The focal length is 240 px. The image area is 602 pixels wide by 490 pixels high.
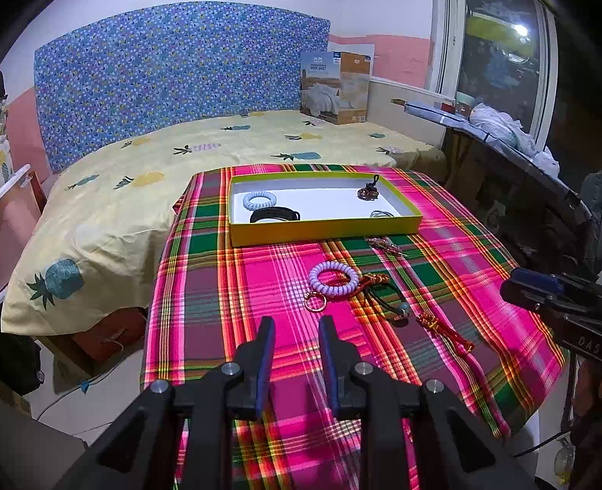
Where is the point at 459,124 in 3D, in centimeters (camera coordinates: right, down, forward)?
(47.7, -37.0, 52.9)

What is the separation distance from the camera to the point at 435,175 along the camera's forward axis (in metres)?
1.115

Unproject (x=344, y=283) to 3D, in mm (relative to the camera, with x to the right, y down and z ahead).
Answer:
(48, 42, 251)

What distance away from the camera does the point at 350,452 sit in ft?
0.389

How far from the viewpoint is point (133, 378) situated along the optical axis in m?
0.522

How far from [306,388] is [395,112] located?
164.4cm

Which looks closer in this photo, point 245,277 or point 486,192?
point 245,277

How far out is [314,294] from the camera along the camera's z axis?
0.236 meters

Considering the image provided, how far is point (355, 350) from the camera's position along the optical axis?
0.291 ft

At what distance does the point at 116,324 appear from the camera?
0.534m

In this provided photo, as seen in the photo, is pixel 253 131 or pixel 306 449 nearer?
pixel 306 449

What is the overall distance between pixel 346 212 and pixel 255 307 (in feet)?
0.719

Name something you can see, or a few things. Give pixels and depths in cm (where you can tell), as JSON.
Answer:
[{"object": "black band", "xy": [275, 215]}, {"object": "dark bead bracelet", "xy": [369, 192]}, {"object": "pale spiral hair tie", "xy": [259, 200]}, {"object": "yellow-green tray", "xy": [326, 230], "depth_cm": 29.7}, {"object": "grey hair tie", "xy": [382, 213]}, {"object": "small gold ring", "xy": [314, 304]}]

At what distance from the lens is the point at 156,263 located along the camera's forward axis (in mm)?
463

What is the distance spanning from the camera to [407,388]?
0.066 meters

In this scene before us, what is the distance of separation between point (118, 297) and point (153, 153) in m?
0.665

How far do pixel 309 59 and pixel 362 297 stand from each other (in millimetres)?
1655

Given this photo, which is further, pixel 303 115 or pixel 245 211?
pixel 303 115
